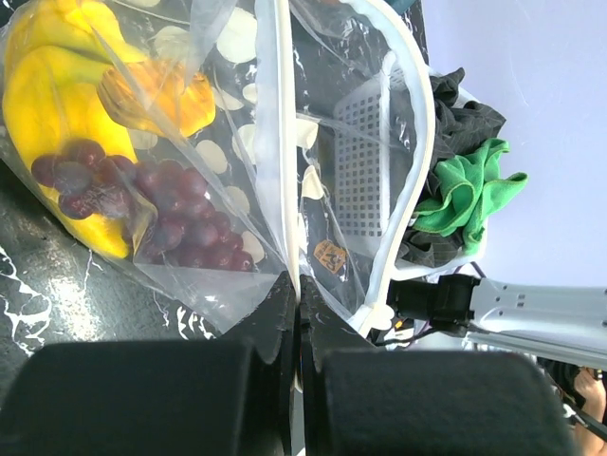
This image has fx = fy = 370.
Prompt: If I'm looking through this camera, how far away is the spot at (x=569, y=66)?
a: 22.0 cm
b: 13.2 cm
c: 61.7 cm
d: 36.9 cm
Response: c

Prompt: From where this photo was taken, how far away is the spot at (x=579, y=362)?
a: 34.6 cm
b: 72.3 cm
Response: b

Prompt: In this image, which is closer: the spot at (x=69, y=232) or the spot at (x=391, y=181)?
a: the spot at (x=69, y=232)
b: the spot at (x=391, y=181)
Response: a

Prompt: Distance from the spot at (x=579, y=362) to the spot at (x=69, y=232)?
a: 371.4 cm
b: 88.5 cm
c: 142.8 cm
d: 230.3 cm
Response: b

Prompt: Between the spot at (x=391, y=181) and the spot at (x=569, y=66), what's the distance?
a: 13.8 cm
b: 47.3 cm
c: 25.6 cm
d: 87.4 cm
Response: b

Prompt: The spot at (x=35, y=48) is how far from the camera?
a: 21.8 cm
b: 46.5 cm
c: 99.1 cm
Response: a

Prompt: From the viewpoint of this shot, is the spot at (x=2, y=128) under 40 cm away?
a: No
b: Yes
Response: b

